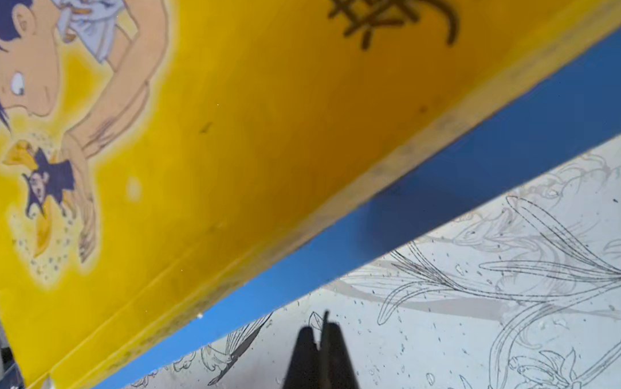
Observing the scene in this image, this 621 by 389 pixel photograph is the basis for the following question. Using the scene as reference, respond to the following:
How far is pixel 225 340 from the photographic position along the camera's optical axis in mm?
385

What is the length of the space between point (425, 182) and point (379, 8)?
0.057 metres

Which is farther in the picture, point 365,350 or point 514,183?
point 365,350

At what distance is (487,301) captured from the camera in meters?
0.239

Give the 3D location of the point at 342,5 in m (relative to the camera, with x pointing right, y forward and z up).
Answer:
(0.005, 0.061, 0.030)

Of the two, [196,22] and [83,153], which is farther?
[83,153]

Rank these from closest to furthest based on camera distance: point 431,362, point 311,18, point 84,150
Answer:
point 311,18 < point 84,150 < point 431,362

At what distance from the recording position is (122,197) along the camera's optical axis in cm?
10.4

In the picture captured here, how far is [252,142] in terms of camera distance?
78 mm

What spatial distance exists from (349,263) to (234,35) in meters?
0.076

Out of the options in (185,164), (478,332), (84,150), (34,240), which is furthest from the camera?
(478,332)

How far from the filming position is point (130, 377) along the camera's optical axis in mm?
207

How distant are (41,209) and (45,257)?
0.015 m

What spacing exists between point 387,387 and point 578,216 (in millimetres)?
162

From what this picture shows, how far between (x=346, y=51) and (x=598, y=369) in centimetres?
22.7

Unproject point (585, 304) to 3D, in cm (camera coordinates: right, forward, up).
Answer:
(14.2, 20.9, -5.1)

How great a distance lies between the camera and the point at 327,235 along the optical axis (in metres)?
0.127

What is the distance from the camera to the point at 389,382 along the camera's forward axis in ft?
0.932

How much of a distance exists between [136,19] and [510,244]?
0.219 meters

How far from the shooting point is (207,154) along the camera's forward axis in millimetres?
85

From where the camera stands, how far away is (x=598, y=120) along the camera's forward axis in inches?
3.21

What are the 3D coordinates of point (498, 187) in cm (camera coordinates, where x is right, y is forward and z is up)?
(4.6, 9.6, 0.2)
